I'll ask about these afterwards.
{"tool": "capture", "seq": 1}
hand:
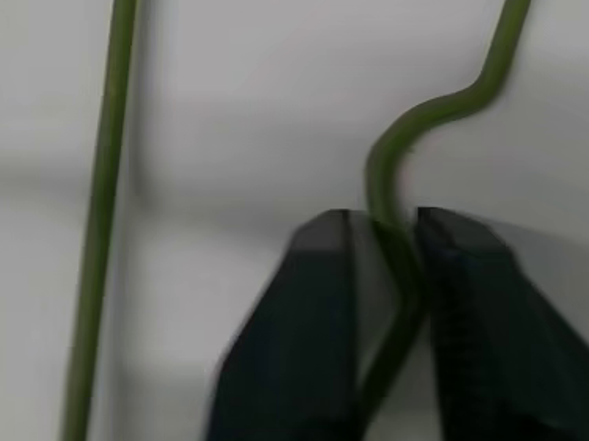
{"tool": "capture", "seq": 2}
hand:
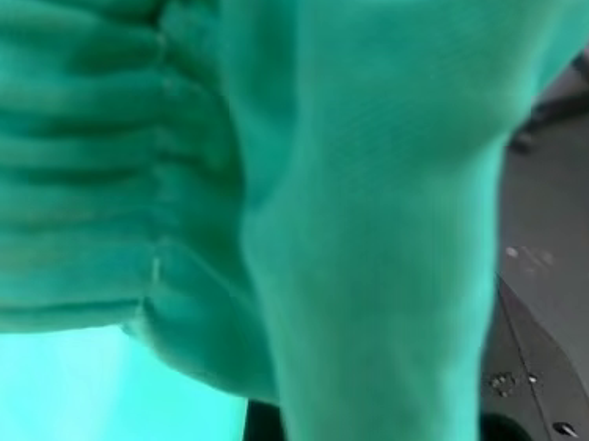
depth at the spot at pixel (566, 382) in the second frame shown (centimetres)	7.0
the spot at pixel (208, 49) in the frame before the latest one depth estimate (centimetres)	10.6
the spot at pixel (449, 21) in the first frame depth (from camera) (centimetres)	10.1
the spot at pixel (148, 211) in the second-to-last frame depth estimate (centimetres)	10.6
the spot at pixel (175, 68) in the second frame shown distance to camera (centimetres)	7.4
